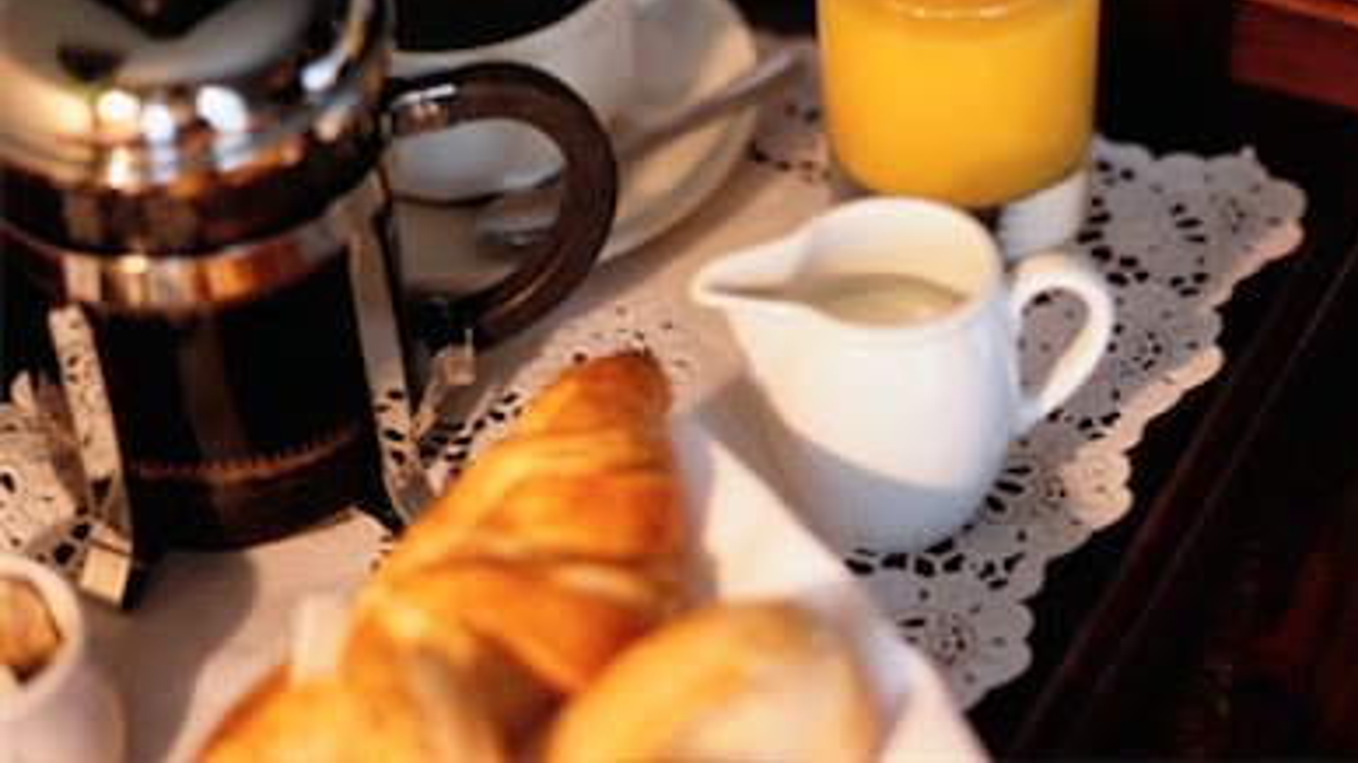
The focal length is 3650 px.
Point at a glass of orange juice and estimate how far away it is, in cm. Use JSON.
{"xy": [960, 26], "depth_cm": 93.3}
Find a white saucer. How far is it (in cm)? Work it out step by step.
Location: (652, 180)
Edge pixels: (428, 292), (750, 43)
Size in the image = √((750 − 428)² + (292 − 43)²) = 407 px
Real size ≈ 11.2 cm
Distance = focal length × real size ÷ size in the image = 3650 × 11.2 ÷ 407 = 100.4 cm
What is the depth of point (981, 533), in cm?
91.0
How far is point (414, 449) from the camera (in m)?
0.924
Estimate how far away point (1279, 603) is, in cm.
91.0
